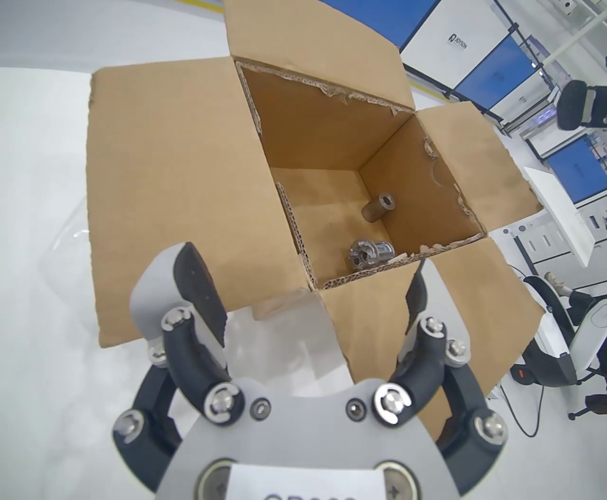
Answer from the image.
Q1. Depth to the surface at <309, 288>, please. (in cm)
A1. 15.2 cm.

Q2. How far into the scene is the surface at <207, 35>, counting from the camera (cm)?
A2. 133.8 cm.

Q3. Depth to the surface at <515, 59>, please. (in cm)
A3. 274.9 cm.

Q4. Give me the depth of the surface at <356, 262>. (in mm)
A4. 364 mm.

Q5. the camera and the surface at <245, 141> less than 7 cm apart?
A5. No.

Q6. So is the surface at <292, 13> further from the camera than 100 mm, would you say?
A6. Yes.

